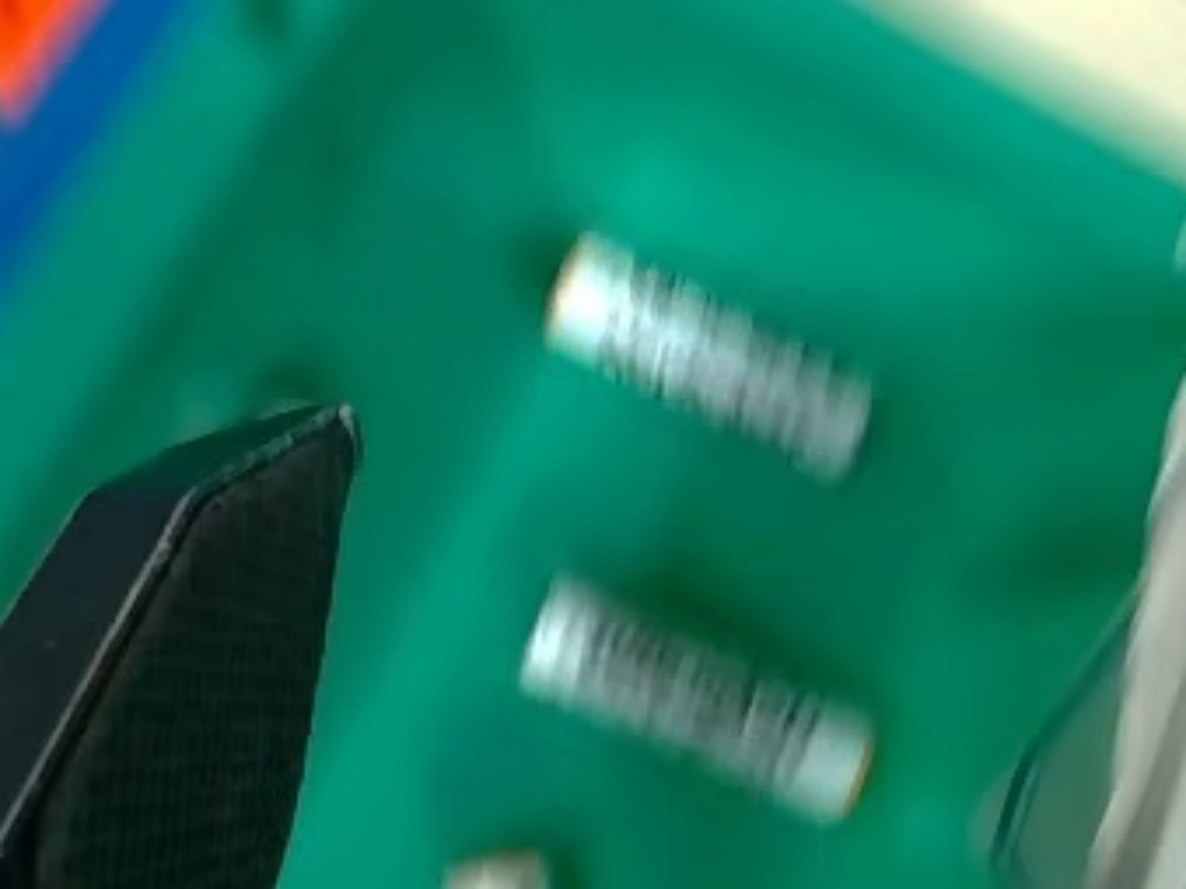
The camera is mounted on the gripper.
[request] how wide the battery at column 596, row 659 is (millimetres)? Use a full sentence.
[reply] The breadth of the battery at column 596, row 659 is about 14 mm.
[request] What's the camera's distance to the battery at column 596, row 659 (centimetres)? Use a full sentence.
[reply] The battery at column 596, row 659 is at a depth of 19.4 cm.
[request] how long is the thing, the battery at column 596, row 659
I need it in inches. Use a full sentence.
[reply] A ruler laid along the battery at column 596, row 659 would read about 2.0 in.
